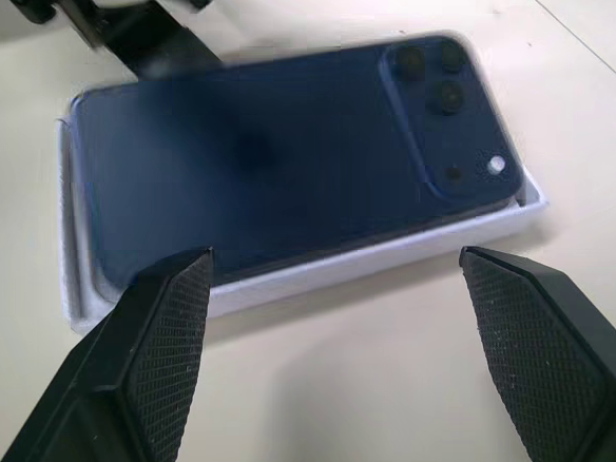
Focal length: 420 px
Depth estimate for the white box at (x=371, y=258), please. I'd estimate 14.9 cm.
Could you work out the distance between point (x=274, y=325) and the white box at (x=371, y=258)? It comes to 4.1 cm.
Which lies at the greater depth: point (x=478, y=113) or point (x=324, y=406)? Point (x=478, y=113) is the more distant one.
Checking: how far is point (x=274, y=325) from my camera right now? I'd estimate 14.4 cm.
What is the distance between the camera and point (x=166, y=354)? Roughly 6.9 cm from the viewpoint.
